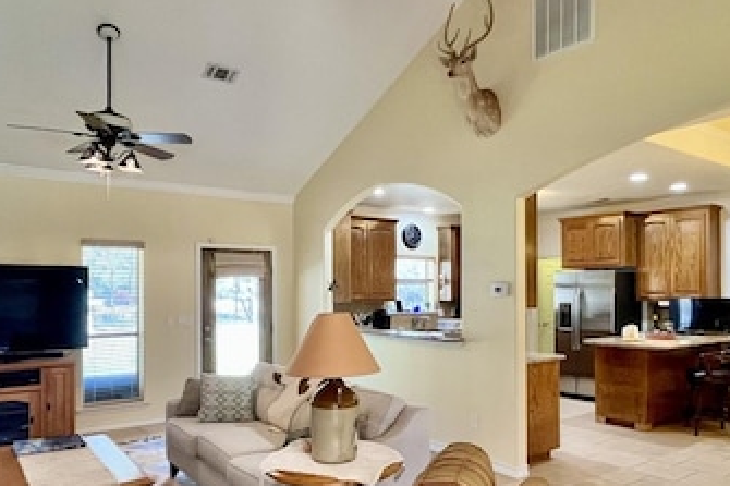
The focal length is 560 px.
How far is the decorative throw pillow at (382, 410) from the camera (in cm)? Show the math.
Edges: (373, 389), (373, 440)
Actual size ≈ 30.0 cm
Apparent size = 440 - 389 = 51 px
Distance = focal length * actual size / apparent size = 560 * 30.0 / 51 = 329.4 cm
